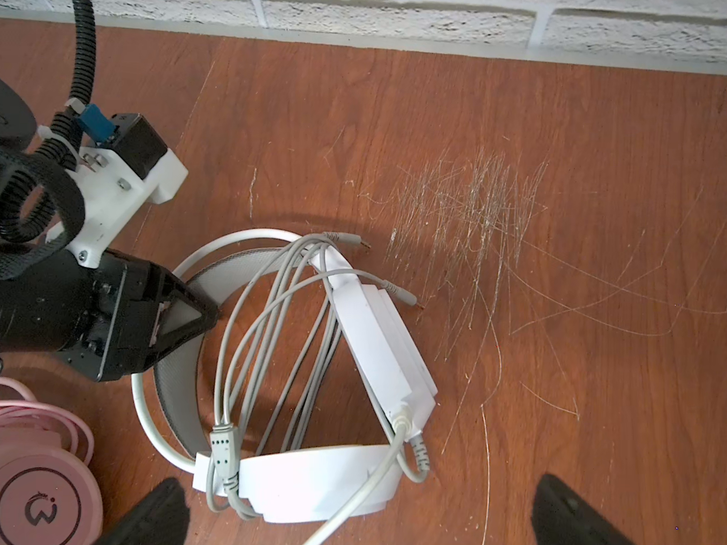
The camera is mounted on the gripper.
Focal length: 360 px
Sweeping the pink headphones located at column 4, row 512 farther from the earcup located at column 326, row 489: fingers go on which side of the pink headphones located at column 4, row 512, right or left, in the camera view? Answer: right
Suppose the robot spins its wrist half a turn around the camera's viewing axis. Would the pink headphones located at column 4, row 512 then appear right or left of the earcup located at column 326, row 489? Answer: right
